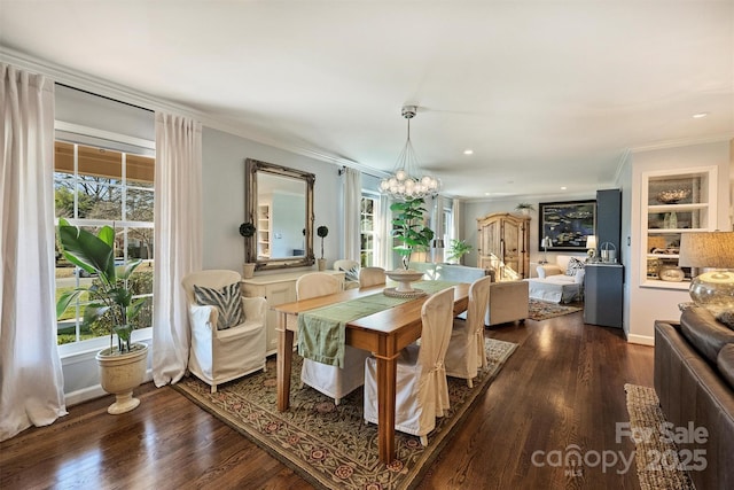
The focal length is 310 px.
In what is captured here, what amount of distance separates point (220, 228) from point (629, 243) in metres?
5.01

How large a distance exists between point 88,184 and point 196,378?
188cm

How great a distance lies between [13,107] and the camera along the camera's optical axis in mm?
2051

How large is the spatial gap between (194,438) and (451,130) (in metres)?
3.46

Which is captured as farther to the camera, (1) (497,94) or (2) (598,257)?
(2) (598,257)

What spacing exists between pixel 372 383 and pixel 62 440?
6.57 ft

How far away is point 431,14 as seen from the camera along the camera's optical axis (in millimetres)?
1616

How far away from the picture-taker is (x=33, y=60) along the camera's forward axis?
2082 mm

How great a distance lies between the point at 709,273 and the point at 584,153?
2199 mm

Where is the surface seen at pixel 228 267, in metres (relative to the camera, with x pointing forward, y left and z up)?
(3.44, 1.51, -0.25)

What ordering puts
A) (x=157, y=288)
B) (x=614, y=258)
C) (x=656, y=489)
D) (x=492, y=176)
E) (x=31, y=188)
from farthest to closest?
(x=492, y=176) > (x=614, y=258) > (x=157, y=288) > (x=31, y=188) > (x=656, y=489)

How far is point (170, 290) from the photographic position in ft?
9.21

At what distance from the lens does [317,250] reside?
175 inches

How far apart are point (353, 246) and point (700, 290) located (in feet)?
12.3

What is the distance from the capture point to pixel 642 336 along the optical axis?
3.82 metres

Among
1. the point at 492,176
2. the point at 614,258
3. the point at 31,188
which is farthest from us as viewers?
the point at 492,176

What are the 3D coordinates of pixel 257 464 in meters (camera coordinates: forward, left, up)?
(1.80, 0.63, -1.26)

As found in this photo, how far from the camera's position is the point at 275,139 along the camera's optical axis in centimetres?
377

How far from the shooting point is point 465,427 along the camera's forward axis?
2.15 metres

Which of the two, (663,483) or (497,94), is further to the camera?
(497,94)

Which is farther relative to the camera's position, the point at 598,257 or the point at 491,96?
the point at 598,257

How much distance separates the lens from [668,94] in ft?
8.10

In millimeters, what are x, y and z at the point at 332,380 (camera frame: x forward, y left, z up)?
(2426, 270, -1043)
